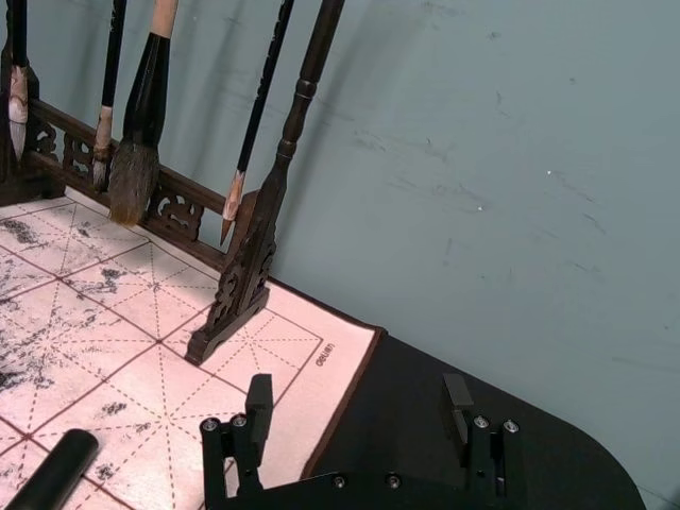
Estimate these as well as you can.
1. Is the point at (87, 180) less than 21 cm out from the lens? (yes/no)
no
2. Tell me the distance from the camera to the point at (235, 165). [centimeters] Just the number.
42.6
3. What's the z-distance of the point at (335, 357) from the camera, in centimeters? Just the number.
36.6
